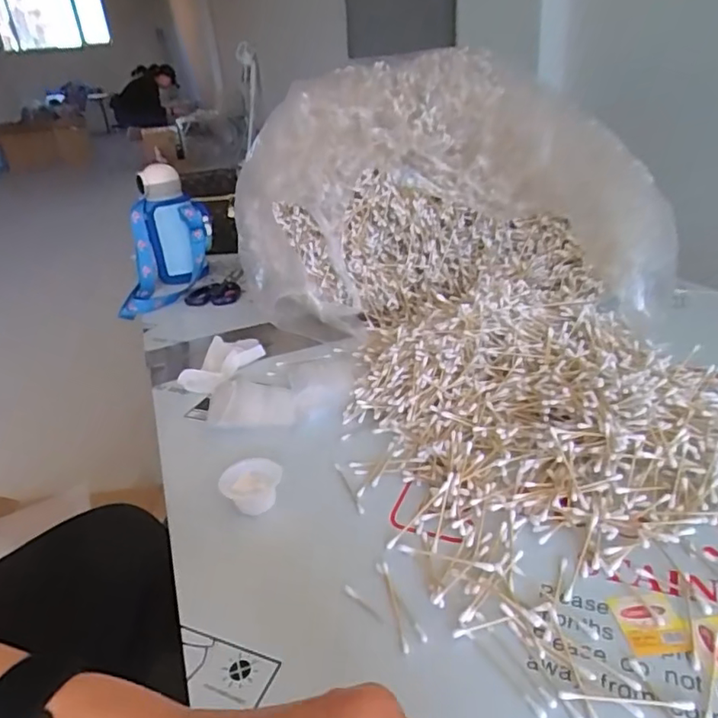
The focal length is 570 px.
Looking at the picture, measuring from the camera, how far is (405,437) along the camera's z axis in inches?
21.78

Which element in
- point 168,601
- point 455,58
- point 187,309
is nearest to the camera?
point 168,601

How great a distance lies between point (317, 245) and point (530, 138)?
0.32 meters

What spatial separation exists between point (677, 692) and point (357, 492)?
267 millimetres

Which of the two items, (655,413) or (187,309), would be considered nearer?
(655,413)

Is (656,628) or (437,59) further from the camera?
(437,59)

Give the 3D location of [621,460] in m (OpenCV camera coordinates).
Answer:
(0.219, 0.085, 0.472)

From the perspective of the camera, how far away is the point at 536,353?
23.97 inches

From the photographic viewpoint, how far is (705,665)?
1.121 feet

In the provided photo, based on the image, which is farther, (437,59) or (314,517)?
(437,59)

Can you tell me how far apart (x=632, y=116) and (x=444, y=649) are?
3.274ft

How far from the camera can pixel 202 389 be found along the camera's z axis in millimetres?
682

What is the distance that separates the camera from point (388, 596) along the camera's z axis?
40.8 centimetres

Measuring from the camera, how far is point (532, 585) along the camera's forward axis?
0.40 meters

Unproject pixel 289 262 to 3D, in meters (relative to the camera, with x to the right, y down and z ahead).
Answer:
(-0.097, -0.135, 0.789)

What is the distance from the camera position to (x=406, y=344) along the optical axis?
620 mm

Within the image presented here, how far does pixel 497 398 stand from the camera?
576mm

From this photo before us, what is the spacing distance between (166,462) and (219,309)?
40.4 cm

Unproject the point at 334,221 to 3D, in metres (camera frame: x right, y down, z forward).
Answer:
(-0.033, -0.185, 0.762)

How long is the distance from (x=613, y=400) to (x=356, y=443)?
9.67 inches

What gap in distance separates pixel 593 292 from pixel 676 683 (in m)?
0.50

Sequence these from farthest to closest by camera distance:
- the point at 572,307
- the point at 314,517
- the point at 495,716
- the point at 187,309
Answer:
the point at 187,309 → the point at 572,307 → the point at 314,517 → the point at 495,716

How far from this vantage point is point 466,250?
815mm
